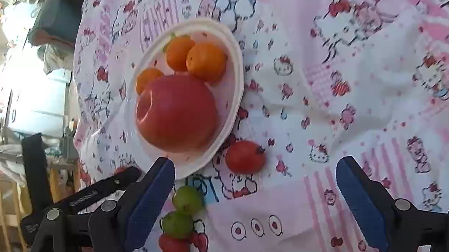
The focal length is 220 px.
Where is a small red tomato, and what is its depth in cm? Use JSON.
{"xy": [245, 156], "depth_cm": 18.3}
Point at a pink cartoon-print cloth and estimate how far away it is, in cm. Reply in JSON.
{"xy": [373, 39], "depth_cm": 16.1}
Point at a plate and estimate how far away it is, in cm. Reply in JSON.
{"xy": [237, 90], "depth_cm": 21.1}
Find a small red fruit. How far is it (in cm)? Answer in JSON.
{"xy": [173, 246], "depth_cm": 19.0}
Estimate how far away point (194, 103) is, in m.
0.20
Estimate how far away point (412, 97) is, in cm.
14.0
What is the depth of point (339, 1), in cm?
18.3
